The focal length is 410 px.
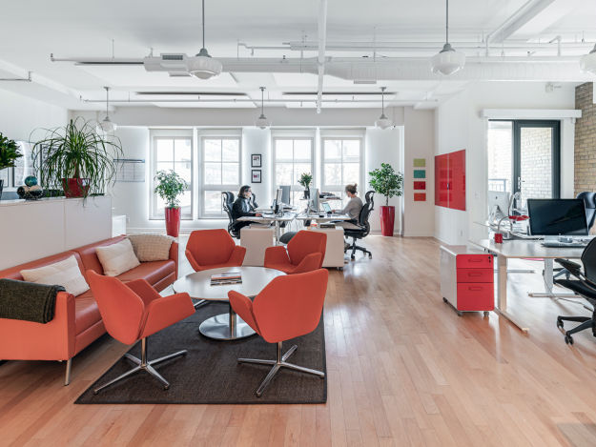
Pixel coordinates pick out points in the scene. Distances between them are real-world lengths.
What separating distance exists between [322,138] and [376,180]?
6.69 ft

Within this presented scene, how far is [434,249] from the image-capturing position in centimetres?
874

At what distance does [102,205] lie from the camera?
4986 mm

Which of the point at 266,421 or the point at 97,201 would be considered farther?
the point at 97,201

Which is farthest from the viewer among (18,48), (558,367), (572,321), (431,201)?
(431,201)

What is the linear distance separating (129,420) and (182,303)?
832mm

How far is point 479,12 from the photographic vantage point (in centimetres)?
500

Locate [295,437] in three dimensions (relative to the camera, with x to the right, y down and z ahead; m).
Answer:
(-0.02, 1.23, 2.34)

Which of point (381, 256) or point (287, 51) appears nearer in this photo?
point (287, 51)

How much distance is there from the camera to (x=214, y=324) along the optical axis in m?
4.15

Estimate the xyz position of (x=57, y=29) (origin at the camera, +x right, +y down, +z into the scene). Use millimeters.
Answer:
(-3253, -2635, 5594)

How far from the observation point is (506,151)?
8.76m

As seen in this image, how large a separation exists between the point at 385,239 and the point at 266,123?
4.07 m

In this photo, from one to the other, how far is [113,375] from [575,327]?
13.4 ft

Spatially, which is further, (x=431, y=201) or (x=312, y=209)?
(x=431, y=201)

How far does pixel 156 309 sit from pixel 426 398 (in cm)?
195

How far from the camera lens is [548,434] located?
234 centimetres

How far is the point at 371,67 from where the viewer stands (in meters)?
6.20

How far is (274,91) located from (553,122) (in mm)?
5906

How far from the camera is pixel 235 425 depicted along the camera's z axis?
248 cm

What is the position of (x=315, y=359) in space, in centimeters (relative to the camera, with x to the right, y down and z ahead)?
(14, 112, 336)

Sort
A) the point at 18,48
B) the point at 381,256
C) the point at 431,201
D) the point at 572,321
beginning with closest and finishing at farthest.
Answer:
the point at 572,321 < the point at 18,48 < the point at 381,256 < the point at 431,201

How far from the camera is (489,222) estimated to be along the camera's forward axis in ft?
18.4
